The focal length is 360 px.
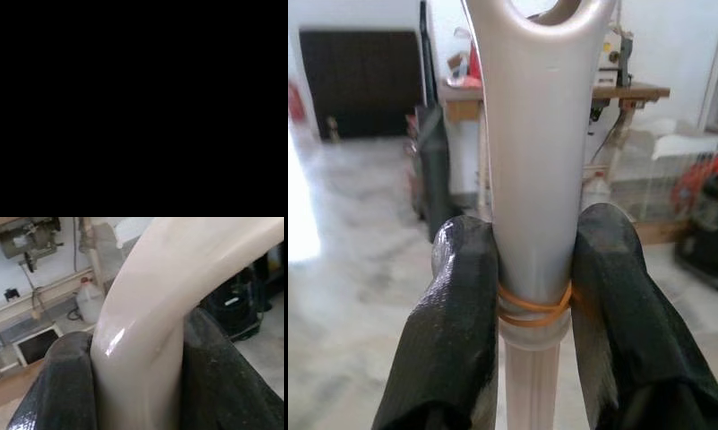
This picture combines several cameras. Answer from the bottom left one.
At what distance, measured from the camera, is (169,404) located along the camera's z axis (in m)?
0.08

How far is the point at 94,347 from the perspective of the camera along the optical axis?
0.07 m

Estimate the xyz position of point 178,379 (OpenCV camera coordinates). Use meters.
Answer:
(0.007, 0.012, 0.074)

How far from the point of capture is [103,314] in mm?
75

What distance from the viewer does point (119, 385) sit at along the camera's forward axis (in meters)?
0.07

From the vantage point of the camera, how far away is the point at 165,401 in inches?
2.96

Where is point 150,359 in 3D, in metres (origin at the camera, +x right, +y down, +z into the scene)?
(0.002, 0.007, 0.067)

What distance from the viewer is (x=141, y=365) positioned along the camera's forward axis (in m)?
0.07

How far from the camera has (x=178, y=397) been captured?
77 millimetres

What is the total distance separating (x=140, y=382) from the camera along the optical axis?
0.229 feet

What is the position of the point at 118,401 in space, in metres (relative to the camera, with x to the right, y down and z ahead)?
(-0.005, 0.016, 0.073)

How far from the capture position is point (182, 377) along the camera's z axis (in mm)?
75
